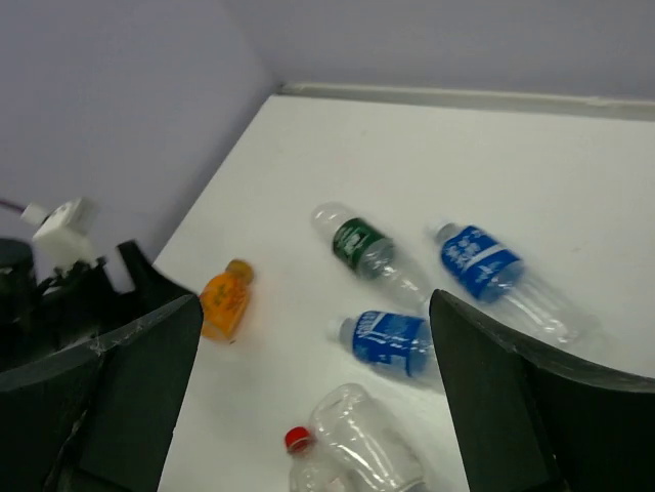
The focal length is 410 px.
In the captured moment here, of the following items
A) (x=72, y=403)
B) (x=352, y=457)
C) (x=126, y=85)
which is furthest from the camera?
(x=126, y=85)

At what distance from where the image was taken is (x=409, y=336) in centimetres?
41.0

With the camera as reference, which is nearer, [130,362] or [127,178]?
[130,362]

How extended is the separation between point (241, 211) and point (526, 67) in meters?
0.49

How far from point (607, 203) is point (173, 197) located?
0.71m

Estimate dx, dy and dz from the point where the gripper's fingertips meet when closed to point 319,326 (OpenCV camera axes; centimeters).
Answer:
(-0.8, 8.3, 38.4)

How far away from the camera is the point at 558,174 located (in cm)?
49.6

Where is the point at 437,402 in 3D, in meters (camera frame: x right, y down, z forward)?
(0.114, 0.162, 0.427)

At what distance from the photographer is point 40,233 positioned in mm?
383

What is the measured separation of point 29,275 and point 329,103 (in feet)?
1.92

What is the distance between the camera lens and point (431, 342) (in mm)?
408

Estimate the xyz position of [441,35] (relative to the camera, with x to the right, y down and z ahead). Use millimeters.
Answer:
(158, -302, 567)

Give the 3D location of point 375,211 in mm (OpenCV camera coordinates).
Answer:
(66, -54, 588)

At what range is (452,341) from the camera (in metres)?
0.12

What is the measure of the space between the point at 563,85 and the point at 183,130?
2.084ft

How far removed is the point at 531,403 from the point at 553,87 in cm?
60.6

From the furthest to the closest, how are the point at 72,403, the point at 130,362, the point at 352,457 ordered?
the point at 352,457, the point at 130,362, the point at 72,403

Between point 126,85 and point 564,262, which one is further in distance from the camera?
point 126,85

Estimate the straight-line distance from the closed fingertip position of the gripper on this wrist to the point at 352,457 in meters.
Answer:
0.30

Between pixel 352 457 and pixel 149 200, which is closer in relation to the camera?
pixel 352 457

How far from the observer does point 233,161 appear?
2.633ft

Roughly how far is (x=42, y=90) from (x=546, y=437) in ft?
2.40

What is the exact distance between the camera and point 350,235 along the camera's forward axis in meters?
0.50

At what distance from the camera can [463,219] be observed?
0.52 m

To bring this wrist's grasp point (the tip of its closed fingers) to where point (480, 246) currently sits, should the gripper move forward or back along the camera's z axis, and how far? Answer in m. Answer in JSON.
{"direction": "forward", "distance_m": 0.277}

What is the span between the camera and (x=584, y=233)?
0.45 metres

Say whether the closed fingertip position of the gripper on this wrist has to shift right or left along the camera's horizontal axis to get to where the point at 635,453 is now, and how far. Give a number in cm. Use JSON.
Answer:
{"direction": "right", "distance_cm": 4.6}
